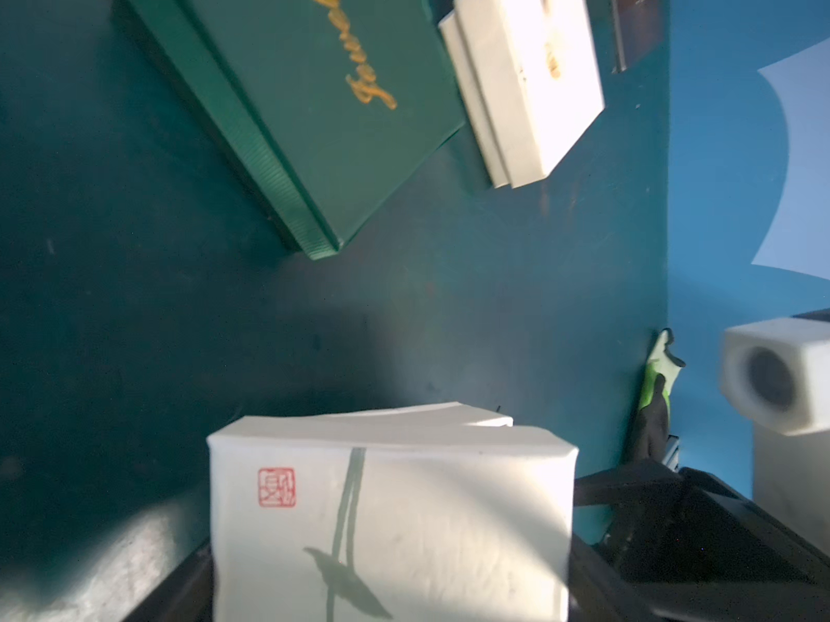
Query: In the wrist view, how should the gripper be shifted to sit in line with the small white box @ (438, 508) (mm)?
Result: right by 11 millimetres, then up by 23 millimetres
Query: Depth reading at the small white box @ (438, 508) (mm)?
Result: 74 millimetres
